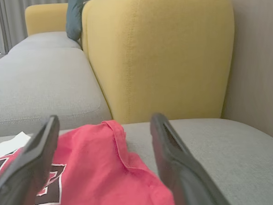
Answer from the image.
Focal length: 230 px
Could you work out the distance between pixel x=154, y=204 and the red cloth seen at x=92, y=196?
7.9 centimeters.
What's the camera depth reading for pixel x=33, y=112?
61.6 centimeters.
Between the yellow armrest seen at x=161, y=48 and pixel x=85, y=138, what's the distance?
33.2 centimeters.
Q: distance between pixel x=271, y=154 and pixel x=113, y=187?
29.5 centimeters.
